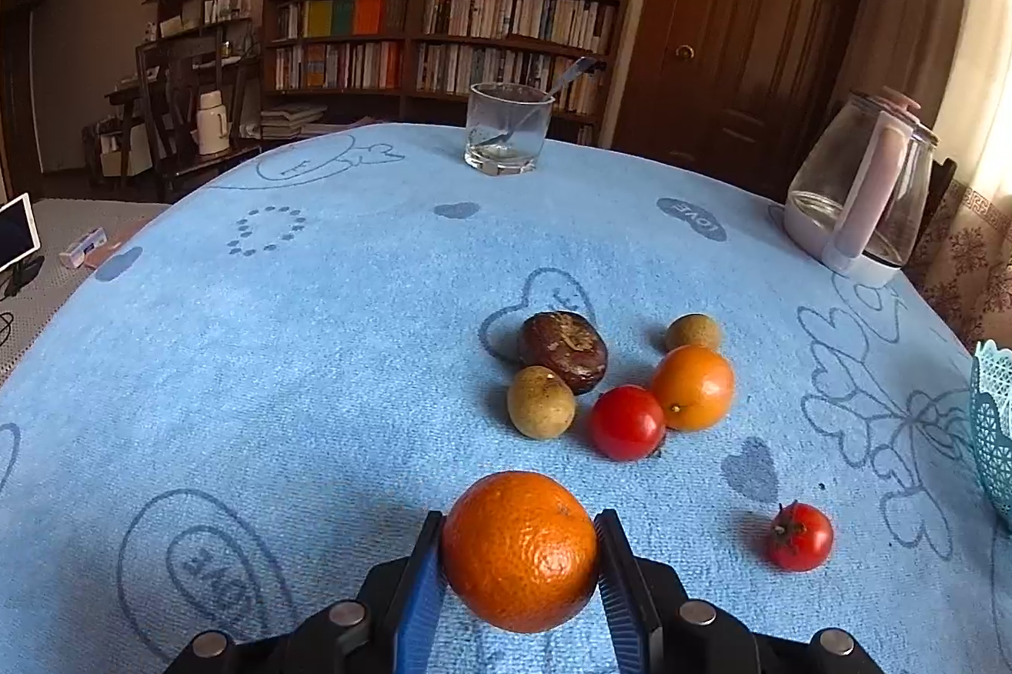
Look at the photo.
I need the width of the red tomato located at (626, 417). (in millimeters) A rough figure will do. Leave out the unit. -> 29
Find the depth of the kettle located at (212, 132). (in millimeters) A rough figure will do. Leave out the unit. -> 1287
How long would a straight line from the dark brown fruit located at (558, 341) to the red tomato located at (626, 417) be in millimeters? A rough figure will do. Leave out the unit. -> 46
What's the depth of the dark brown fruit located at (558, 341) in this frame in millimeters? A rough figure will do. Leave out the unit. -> 197
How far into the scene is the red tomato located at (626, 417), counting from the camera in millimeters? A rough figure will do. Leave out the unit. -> 174
